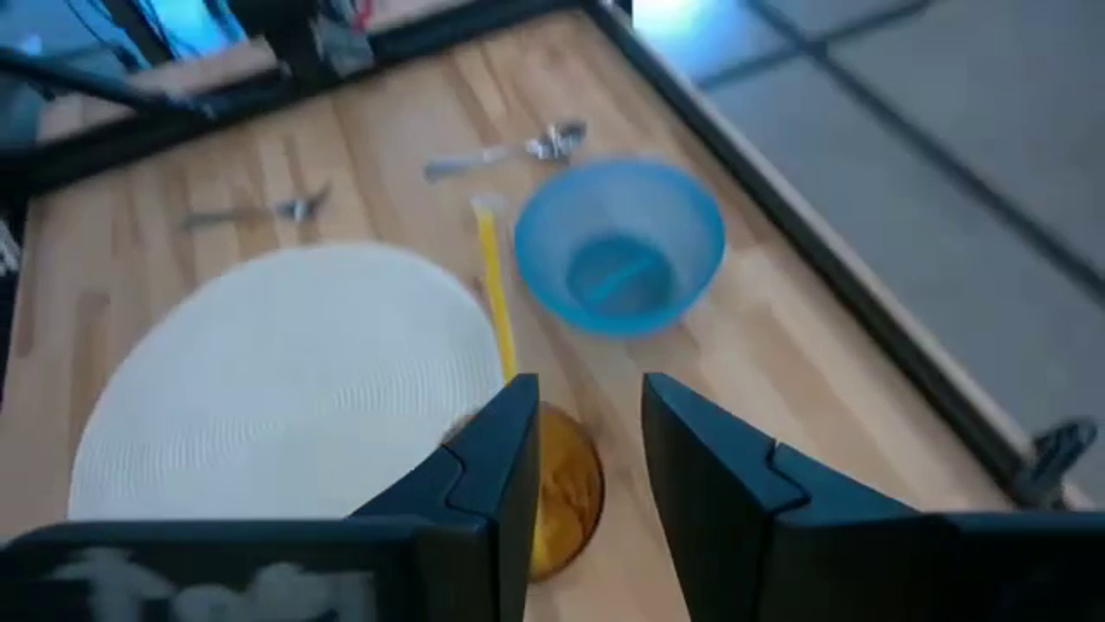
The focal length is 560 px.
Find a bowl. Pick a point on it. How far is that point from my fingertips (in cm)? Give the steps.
Where the fingertips would meet: pixel (604, 404), depth ≈ 10.9 cm
Bowl: pixel (618, 230), depth ≈ 54.1 cm
Forward = object depth − fingertip depth = 54.1 − 10.9 = 43.2 cm
Right of the fingertips ≈ 5.6 cm
Down from the fingertips ≈ -9.3 cm
Distance = √(forward² + right² + down²) = √(43.2² + 5.6² + (-9.3)²) = 44.5 cm
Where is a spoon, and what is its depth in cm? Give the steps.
Location: (549, 147)
Opposite edges: (430, 181), (585, 134)
Span in pixels = √((585 − 430)² + (181 − 134)²) = 162 px
Real span ≈ 17.7 cm
Depth = focal length × real span ÷ span in pixels = 560 × 17.7 ÷ 162 = 61.2 cm
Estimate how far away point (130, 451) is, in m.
0.47
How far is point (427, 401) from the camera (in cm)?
46.9
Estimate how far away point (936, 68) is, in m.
1.80
